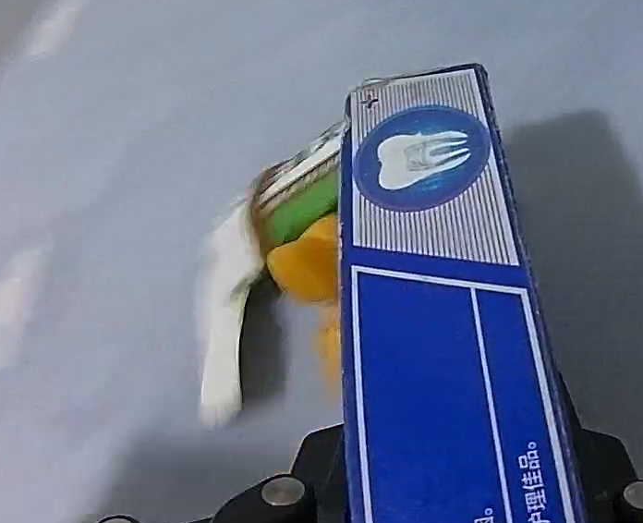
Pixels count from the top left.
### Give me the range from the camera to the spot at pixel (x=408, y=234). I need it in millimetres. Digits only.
92

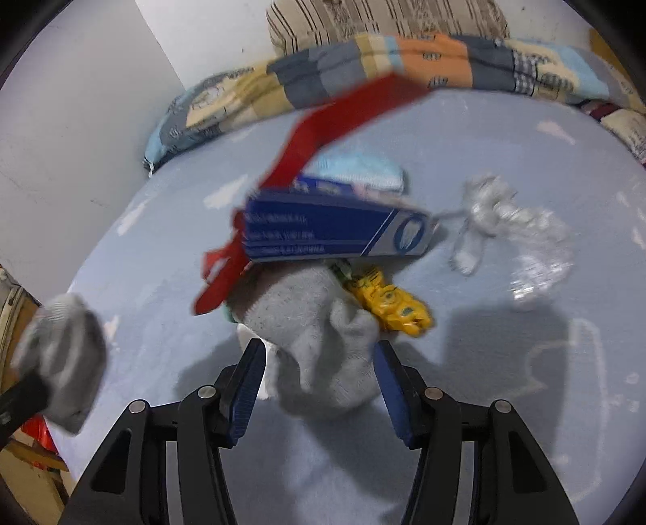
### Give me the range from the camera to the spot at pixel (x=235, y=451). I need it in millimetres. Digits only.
127

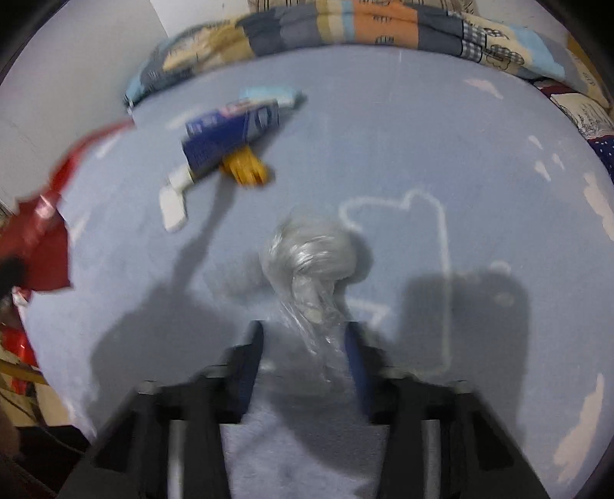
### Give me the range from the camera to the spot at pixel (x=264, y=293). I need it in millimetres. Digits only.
143

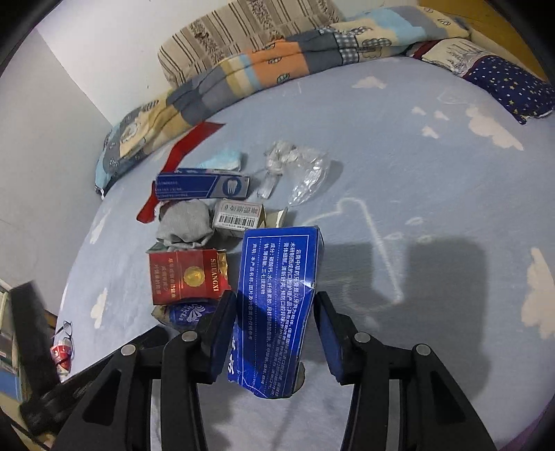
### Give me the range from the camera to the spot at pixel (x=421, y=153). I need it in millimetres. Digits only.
213

